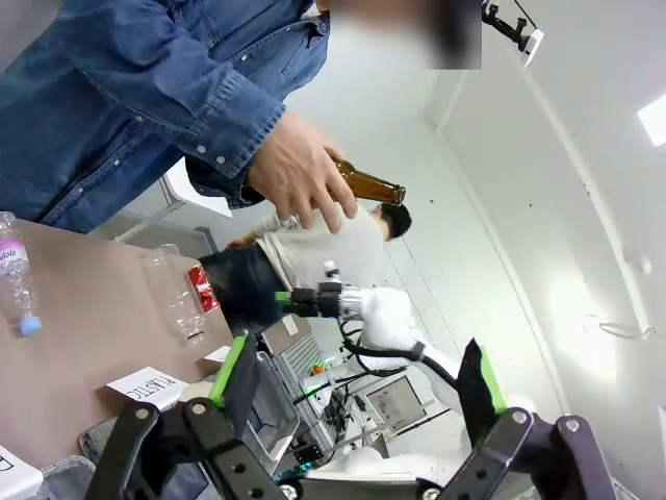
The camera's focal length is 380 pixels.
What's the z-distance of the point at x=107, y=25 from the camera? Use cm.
31.2
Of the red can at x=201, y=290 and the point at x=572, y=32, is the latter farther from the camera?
Yep.
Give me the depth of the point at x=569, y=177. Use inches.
78.7
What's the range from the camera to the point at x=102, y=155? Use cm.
53.4
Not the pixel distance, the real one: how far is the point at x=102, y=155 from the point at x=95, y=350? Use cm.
32.3
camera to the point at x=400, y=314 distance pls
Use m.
0.892
